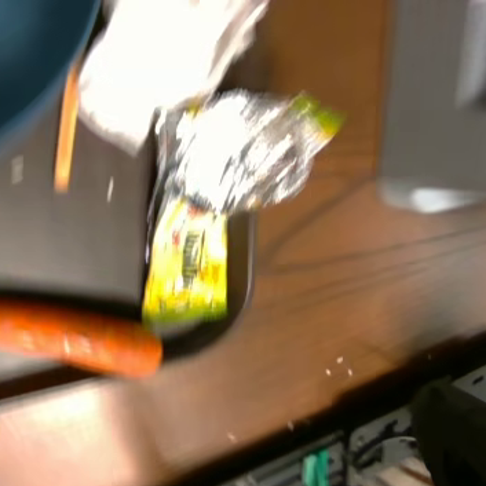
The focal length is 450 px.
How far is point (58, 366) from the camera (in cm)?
26.3
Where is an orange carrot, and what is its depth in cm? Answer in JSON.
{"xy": [99, 343], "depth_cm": 23.4}
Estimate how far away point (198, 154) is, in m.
0.244
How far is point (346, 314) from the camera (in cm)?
36.0
